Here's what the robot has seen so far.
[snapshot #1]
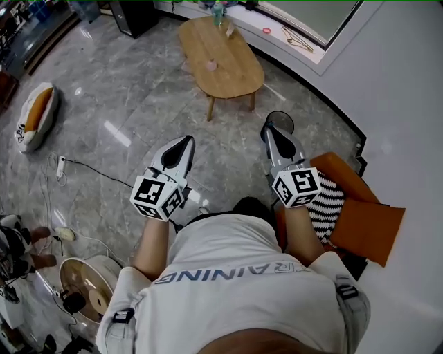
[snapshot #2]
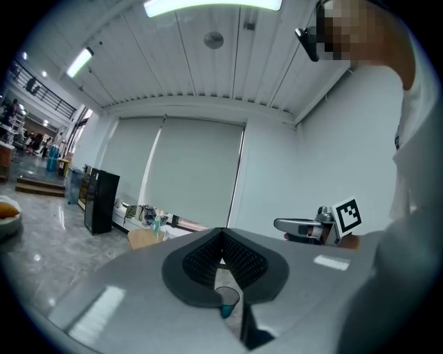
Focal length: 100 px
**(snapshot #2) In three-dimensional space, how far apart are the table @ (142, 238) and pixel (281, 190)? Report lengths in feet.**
7 feet.

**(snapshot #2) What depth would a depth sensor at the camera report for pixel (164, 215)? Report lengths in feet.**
6 feet.

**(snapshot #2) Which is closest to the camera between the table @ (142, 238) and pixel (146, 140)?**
The table @ (142, 238).

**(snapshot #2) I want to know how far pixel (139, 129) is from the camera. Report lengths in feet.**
7 feet.

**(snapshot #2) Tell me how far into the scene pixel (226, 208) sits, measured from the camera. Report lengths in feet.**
6 feet.

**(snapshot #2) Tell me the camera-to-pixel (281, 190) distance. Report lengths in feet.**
5 feet.

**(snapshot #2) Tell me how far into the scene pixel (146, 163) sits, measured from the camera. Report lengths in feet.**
6 feet.

